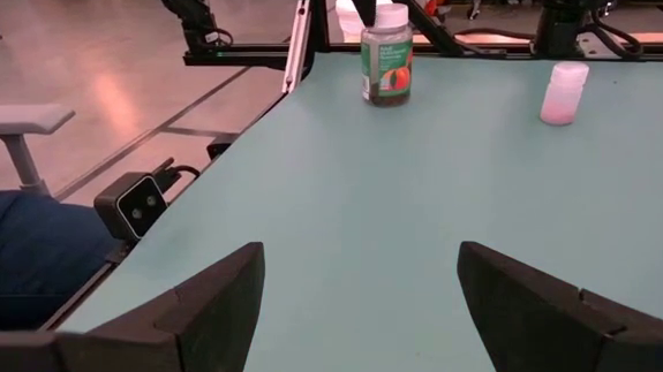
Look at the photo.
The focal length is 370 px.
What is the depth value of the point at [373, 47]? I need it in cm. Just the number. 45.4
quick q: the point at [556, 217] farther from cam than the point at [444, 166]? no
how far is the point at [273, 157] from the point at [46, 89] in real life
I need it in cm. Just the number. 367.2
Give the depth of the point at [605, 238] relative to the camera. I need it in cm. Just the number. 27.9
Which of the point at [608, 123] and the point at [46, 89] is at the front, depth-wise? point at [608, 123]
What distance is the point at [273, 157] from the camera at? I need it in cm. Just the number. 41.3
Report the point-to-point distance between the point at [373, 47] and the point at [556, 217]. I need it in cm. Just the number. 27.8
